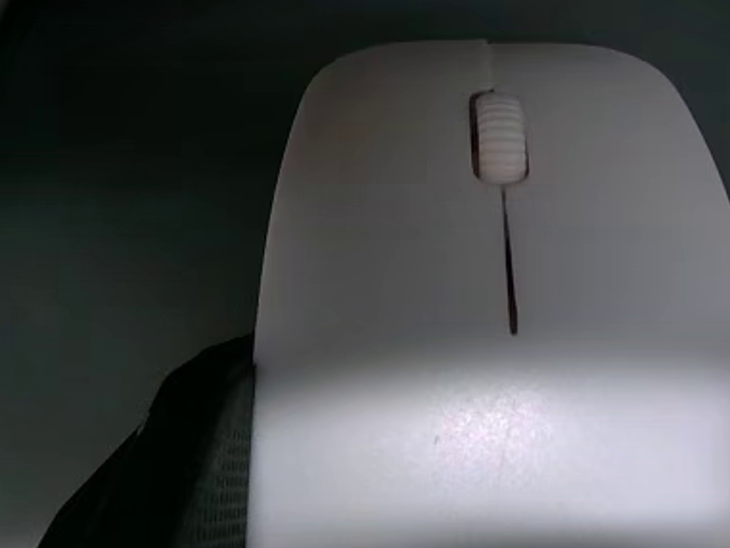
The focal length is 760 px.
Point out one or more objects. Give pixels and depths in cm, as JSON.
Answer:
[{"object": "white mouse", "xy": [506, 200], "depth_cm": 8.8}]

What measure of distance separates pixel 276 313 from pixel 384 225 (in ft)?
0.051

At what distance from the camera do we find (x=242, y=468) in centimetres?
7.7

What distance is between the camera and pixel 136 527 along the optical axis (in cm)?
6.5

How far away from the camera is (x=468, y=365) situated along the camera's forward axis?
0.258ft

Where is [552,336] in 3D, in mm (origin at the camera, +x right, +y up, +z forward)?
(20, -7, 79)

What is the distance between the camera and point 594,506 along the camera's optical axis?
0.073 m

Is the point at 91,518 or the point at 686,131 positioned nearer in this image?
the point at 91,518

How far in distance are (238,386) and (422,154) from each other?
35 mm

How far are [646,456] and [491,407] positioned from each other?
0.65 inches

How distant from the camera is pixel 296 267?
0.086 metres

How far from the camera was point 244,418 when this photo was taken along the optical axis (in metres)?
0.079

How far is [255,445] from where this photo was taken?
0.079 meters

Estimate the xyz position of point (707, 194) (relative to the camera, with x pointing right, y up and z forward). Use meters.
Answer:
(0.042, 0.010, 0.088)

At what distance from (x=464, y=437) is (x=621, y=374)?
0.018m

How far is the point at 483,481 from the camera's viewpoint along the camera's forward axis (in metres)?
0.075

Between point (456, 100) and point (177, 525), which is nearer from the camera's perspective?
point (177, 525)
